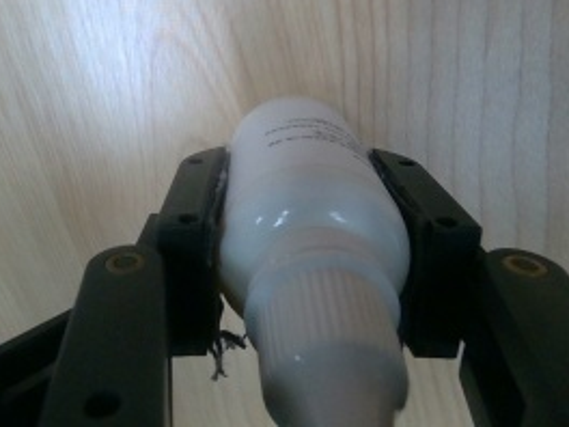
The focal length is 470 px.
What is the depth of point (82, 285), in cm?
6.7
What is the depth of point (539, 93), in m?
0.127
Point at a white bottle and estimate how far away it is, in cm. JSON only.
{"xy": [315, 240], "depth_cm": 7.1}
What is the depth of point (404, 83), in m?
0.127
